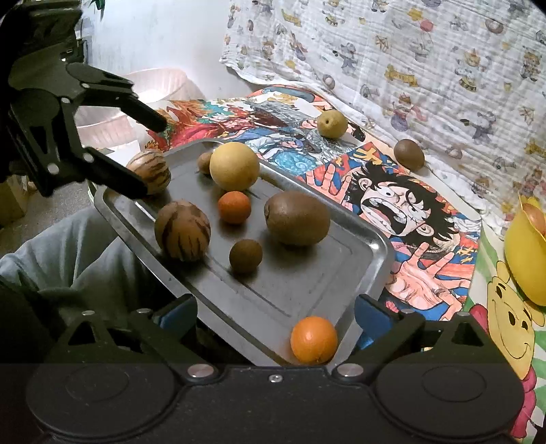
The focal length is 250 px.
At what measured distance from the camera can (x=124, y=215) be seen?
0.786 feet

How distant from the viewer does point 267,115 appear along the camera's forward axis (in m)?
0.45

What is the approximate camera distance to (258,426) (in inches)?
1.53

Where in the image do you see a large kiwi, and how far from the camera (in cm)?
(297, 218), 22.8 cm

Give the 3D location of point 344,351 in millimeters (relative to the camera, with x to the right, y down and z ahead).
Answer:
(51, 86, 171)

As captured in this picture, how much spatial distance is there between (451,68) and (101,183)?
1.769 feet

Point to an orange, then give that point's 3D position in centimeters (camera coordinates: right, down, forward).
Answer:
(314, 339), at (2.6, 7.1, 16.3)

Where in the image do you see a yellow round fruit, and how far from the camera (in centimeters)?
(234, 166), 26.5 centimeters

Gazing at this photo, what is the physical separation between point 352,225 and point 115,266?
1.053ft

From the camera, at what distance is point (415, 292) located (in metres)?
0.23

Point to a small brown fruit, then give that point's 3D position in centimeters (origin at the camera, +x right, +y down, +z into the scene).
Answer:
(245, 255), at (-2.6, 1.7, 21.4)

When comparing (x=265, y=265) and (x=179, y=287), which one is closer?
(x=179, y=287)

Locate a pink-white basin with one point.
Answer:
[172,85]

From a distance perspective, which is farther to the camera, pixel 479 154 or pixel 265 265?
pixel 479 154

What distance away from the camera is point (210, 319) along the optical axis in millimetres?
170

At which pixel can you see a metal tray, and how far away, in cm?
(370,251), 26.8 cm

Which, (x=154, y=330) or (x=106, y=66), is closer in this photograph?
(x=154, y=330)

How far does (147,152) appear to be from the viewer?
24.0 cm

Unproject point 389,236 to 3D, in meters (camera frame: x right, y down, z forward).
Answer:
(0.142, 0.002, 0.296)

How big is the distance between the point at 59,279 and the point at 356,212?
0.48 meters

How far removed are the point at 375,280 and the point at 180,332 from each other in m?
0.18

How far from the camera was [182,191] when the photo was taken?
0.28 m

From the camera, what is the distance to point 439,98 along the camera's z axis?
35.8 centimetres
